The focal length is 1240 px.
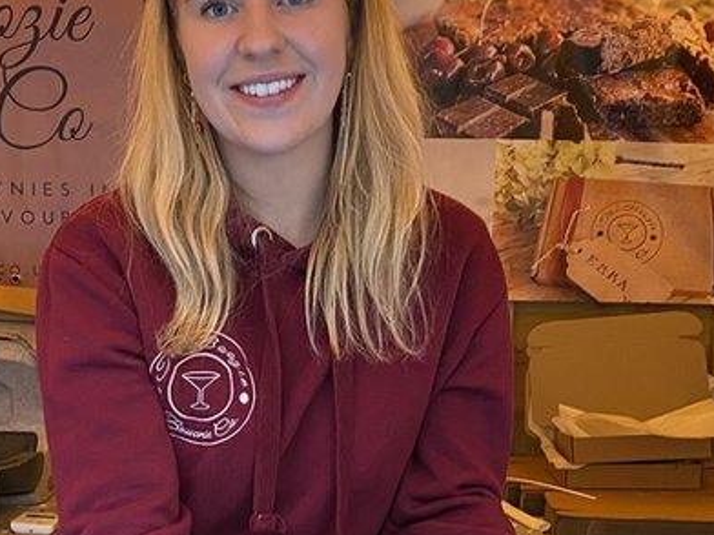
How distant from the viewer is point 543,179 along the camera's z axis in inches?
127

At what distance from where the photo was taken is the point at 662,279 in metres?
3.24

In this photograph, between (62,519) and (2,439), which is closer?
(62,519)

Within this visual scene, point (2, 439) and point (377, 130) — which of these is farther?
point (2, 439)

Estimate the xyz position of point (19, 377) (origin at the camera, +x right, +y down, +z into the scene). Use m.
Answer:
(-0.83, 0.27, 2.99)

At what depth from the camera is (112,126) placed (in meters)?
3.26

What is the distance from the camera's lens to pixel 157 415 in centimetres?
124

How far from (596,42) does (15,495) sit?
1.83 metres

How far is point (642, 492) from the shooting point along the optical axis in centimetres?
288

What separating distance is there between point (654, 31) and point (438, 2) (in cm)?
55

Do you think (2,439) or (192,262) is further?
(2,439)

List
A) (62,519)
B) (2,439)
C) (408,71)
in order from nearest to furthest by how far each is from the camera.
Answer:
1. (62,519)
2. (408,71)
3. (2,439)

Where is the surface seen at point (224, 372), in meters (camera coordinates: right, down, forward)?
(-0.14, 0.11, 1.29)

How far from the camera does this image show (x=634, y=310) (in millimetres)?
3307

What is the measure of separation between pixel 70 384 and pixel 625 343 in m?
2.11

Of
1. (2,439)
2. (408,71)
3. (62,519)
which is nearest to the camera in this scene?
(62,519)

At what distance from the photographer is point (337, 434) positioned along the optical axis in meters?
1.32

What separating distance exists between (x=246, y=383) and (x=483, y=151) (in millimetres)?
2039

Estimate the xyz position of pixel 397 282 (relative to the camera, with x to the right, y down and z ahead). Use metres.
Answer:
(0.04, 0.02, 1.35)

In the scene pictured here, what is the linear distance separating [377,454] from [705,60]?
2167mm

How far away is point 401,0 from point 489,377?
1.94 metres

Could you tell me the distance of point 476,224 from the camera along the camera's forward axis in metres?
1.50

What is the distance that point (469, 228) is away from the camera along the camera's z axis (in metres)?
1.47
